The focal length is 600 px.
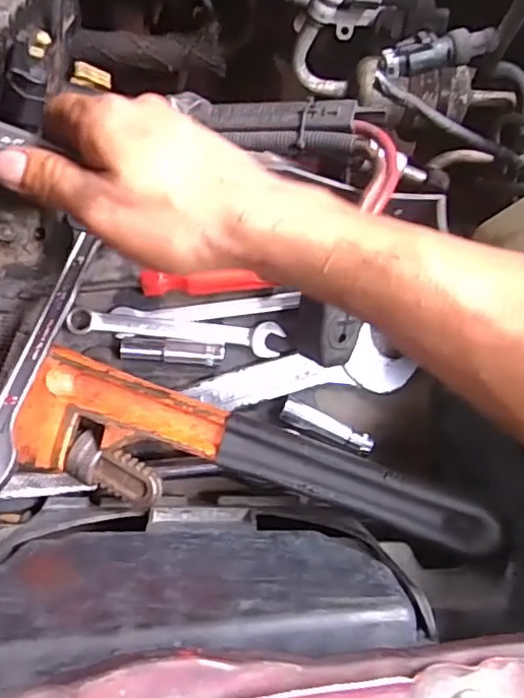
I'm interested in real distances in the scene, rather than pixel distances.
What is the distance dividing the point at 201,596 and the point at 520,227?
0.888ft

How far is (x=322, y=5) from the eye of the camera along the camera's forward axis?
44.3 centimetres

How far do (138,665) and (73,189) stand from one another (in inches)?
7.39

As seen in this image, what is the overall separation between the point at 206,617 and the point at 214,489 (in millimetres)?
179

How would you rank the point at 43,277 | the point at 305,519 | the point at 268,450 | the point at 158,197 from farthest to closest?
the point at 43,277
the point at 305,519
the point at 268,450
the point at 158,197

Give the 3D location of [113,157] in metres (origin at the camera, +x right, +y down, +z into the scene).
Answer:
(-0.061, -0.079, 0.253)

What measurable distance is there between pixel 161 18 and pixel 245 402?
43.8 cm

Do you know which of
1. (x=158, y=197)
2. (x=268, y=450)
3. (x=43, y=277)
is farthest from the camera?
(x=43, y=277)

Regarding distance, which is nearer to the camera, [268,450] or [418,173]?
[268,450]

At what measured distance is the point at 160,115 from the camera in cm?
26.7

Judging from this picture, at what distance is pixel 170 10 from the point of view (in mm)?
609

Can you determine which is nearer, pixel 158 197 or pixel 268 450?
pixel 158 197

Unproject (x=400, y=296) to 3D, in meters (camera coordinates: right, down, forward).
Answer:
(0.053, -0.020, 0.228)

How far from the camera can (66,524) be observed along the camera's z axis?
33.5 cm

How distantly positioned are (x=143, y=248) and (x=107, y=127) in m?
0.052

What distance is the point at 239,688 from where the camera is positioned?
0.600 ft

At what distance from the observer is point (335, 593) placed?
9.44 inches

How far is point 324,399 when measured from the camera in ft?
1.325

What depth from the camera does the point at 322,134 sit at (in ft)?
1.329

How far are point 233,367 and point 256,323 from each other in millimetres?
33

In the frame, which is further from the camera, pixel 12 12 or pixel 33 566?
pixel 12 12

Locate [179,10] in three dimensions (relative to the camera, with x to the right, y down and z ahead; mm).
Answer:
(-82, -337, 607)

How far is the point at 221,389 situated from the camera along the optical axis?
15.39 inches
